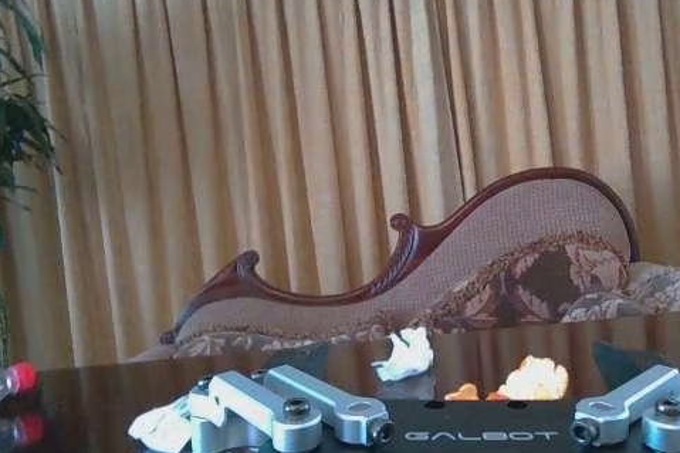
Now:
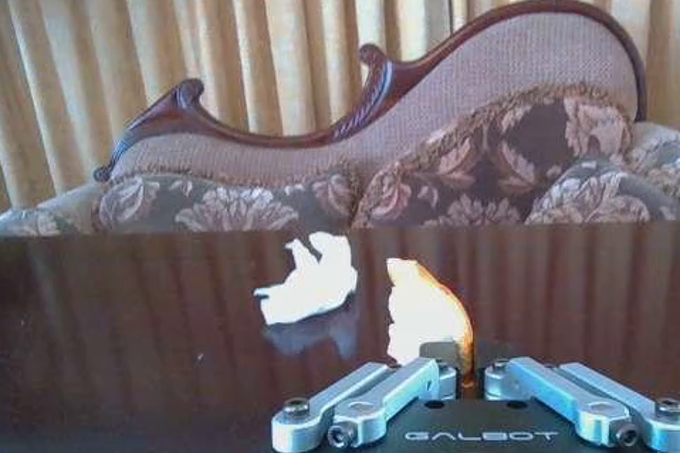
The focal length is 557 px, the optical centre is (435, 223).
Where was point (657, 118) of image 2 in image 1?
[651, 258]
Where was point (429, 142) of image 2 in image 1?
[455, 290]
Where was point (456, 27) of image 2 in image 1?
[468, 196]
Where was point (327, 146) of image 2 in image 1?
[365, 301]
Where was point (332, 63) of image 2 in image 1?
[364, 232]
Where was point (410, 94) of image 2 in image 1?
[435, 252]
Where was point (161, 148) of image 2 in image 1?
[222, 311]
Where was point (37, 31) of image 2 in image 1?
[116, 222]
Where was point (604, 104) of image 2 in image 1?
[599, 248]
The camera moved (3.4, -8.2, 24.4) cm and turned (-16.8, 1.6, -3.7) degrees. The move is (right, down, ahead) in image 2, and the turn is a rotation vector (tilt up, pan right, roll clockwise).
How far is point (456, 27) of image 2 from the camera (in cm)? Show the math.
Same point in image 1: (468, 196)
Lens distortion: small
Without the rotation = (468, 196) rotated by (16.8, -1.6, 3.7) degrees = (461, 27)
Parallax in x = 461 - 456 = 5 px, too small to triangulate
Depth by eye: about 210.3 cm
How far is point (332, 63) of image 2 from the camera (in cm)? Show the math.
Same point in image 1: (364, 232)
Lens distortion: small
Without the rotation = (364, 232) rotated by (16.8, -1.6, 3.7) degrees = (350, 59)
Parallax in x = 350 - 332 = 18 px
Pixels from centre = 350 - 435 = -85 px
Depth = (focal length * move right - pixels from centre * move ahead) / parallax = (557 * 3.4 - (-85) * 24.4) / 18 = (1893.8 - (-2074)) / 18 = 3967.8 / 18 = 220.4 cm
